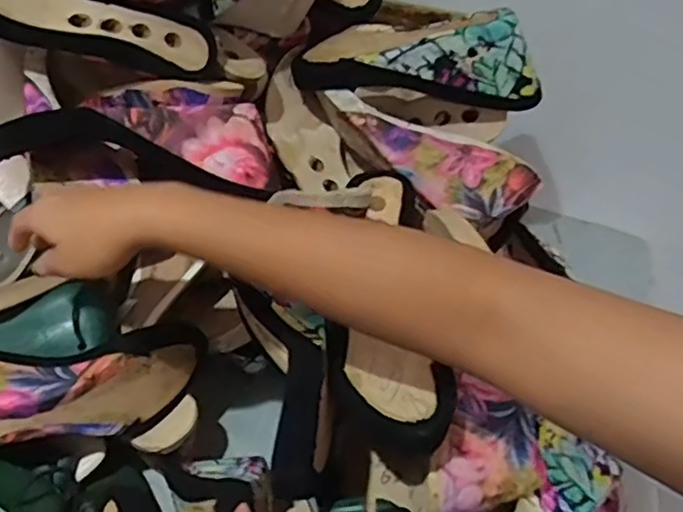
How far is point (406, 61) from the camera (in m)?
0.562
